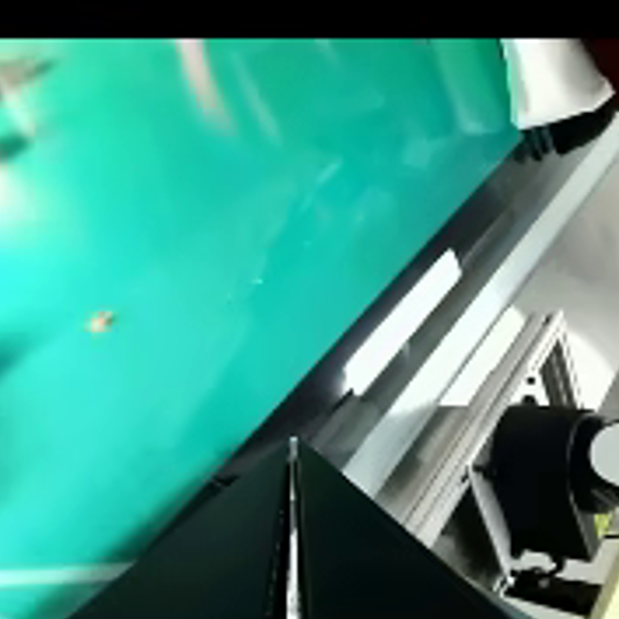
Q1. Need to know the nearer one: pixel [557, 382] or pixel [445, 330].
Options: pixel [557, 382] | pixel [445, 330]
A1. pixel [445, 330]

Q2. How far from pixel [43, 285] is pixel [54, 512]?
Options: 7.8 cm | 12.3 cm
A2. 12.3 cm

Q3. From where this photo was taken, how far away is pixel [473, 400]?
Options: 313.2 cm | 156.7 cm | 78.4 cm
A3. 78.4 cm

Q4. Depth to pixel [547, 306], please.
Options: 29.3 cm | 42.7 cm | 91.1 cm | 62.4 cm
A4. 91.1 cm

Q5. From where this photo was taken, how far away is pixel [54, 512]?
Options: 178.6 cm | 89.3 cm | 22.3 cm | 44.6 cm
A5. 44.6 cm

